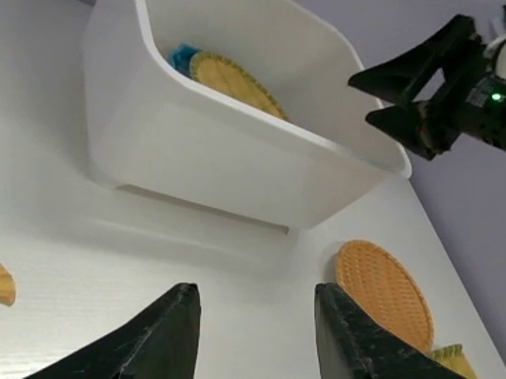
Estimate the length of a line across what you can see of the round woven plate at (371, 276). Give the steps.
Physical span ≈ 17.8 cm
Opposite edges: (342, 247), (434, 338)
Apparent span = √((434 - 342)² + (338 - 247)²) = 129 px
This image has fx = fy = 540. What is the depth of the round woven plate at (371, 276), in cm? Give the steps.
Depth = focal length · physical span / apparent span = 540 · 17.8 / 129 = 74.5 cm
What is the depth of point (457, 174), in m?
1.007
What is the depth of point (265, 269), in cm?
61.8
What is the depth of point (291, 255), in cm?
66.5
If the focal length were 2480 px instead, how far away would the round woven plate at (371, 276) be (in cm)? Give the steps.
Depth = focal length · physical span / apparent span = 2480 · 17.8 / 129 = 342.2 cm
